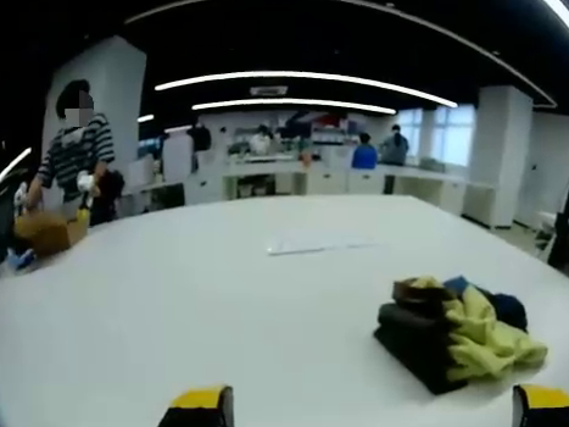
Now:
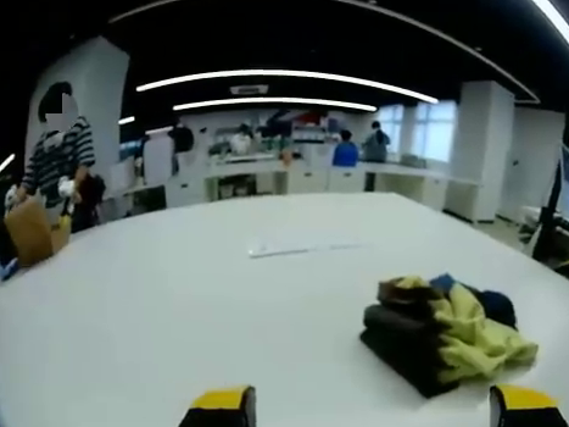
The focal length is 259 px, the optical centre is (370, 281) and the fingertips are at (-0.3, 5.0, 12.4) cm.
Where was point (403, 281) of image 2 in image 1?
[417, 281]
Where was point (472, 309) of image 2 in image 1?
[483, 310]
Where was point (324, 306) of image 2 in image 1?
[339, 304]
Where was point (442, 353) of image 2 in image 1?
[452, 351]
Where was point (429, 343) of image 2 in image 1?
[440, 341]
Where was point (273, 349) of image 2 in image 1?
[286, 345]
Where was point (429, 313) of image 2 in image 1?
[441, 312]
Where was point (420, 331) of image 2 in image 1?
[432, 328]
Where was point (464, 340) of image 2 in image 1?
[474, 340]
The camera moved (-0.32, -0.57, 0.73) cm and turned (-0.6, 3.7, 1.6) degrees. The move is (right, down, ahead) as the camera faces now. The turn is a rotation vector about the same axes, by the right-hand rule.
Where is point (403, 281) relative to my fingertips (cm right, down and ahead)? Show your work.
In image 1: (417, 281)
Lens distortion: small
With the camera's turn undone = (417, 281) rotated by (0.6, -3.7, -1.6) degrees = (400, 277)
Shift in y = 277 − 281 = -4 px, too small to triangulate
Depth by eye ≈ 32.9 cm
Right of the camera = (x − centre x) × depth / focal length = (403 − 370) × 32.9 / 259 = 4.2 cm
Down from the camera = (y − centre y) × depth / focal length = (281 − 281) × 32.9 / 259 = 0.0 cm
From the fingertips = (right, down, depth) − fingertips = (4.2, 0.0, 32.9) − (-0.3, 5.0, 12.4) = (4.5, -5.0, 20.5) cm
Would closing now pinch that exact spot? no
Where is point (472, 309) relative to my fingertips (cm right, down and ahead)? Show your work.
In image 1: (483, 310)
Lens distortion: small
With the camera's turn undone = (483, 310) rotated by (0.6, -3.7, -1.6) degrees = (464, 304)
Shift in x = 464 − 472 = -8 px, too small to triangulate
Depth by eye ≈ 32.8 cm
Right of the camera ≈ 13.6 cm
Down from the camera ≈ 3.8 cm
From the fingertips = (right, down, depth) − fingertips = (13.6, 3.8, 32.8) − (-0.3, 5.0, 12.4) = (13.9, -1.2, 20.4) cm
Would closing now pinch that exact spot? no
